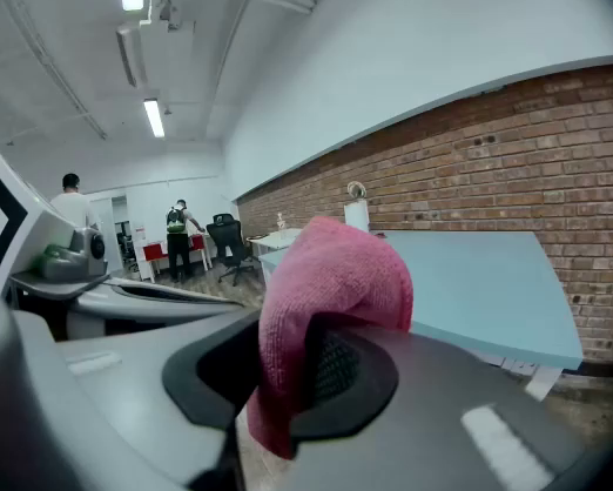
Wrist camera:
**Question:** The pink cloth near x=335, y=266 vs point x=431, y=291: is the first one farther from the camera? (yes/no)
**Answer:** No.

**Question:** Work out how far point x=243, y=59 is from the camera's viewpoint. I need it in cm.
**Answer:** 153.9 centimeters.

**Question:** Estimate the camera's range to point x=338, y=289. I need it in cm.
**Answer:** 8.0 centimeters.

**Question:** From the camera's point of view, which is nearer: point x=258, y=121 or point x=220, y=136?
**Answer:** Point x=258, y=121.

**Question:** How far away does point x=216, y=220 sit from the point where this was shot? I need it in cm.
**Answer:** 232.7 centimeters.

**Question:** Now find how far point x=291, y=345 is from the pink cloth near x=335, y=266. I need it in cm.
**Answer:** 4.4 centimeters.

**Question:** How far away from the viewer does point x=291, y=345 sit? I need it in cm.
**Answer:** 8.2 centimeters.

